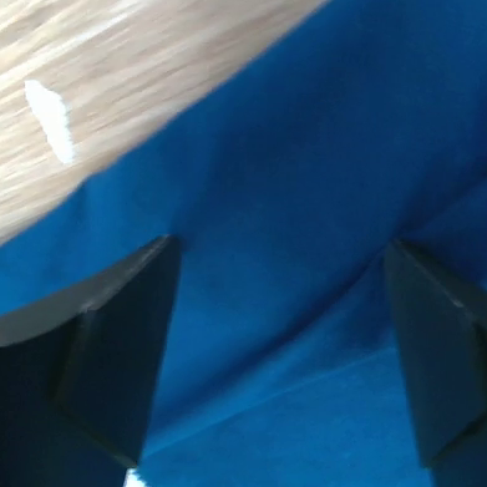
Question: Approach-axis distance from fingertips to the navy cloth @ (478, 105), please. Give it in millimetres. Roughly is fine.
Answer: Approx. 21 millimetres.

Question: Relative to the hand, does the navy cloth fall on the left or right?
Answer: That's right.

